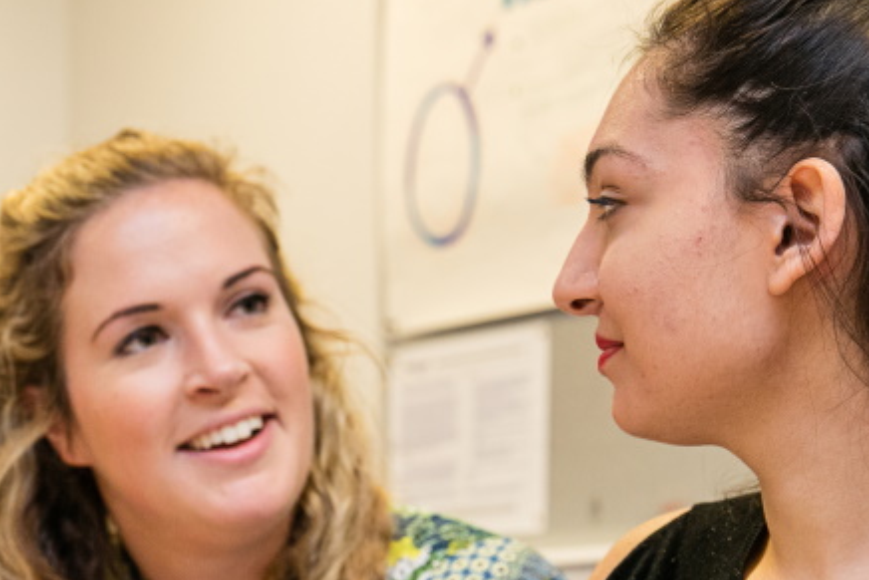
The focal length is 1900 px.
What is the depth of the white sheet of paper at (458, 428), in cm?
266.6
